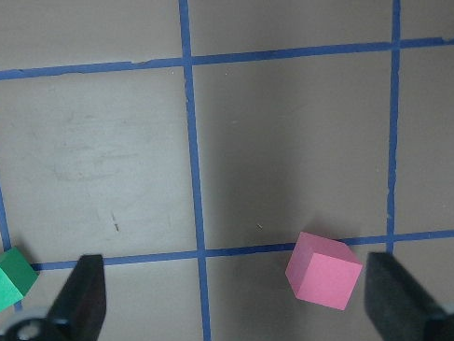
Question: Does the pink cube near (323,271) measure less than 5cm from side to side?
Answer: no

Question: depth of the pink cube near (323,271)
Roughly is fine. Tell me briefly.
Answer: Seen from the camera, the pink cube near (323,271) lies at a depth of 49cm.

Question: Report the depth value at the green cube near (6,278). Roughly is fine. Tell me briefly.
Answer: From where the picture was taken, the green cube near (6,278) is about 49cm away.

